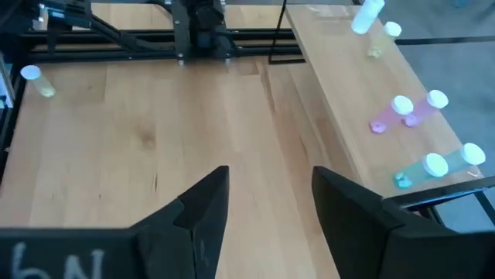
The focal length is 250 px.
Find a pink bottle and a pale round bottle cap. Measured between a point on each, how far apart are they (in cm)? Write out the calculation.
Pink bottle: pixel (399, 108), depth ≈ 32.2 cm
Pale round bottle cap: pixel (472, 152), depth ≈ 30.6 cm
Gap in the image plane ≈ 9.8 cm
Depth gap = 32.2 - 30.6 = 1.6 cm
Total distance = sqrt(gap in the image plane^2 + depth gap^2) = sqrt(9.8^2 + 1.6^2) = 9.9 cm
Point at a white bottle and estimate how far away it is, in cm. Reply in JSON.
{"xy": [366, 15], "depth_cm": 45.0}
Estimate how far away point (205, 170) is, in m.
0.457
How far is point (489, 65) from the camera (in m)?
2.191
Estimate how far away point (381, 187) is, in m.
0.330
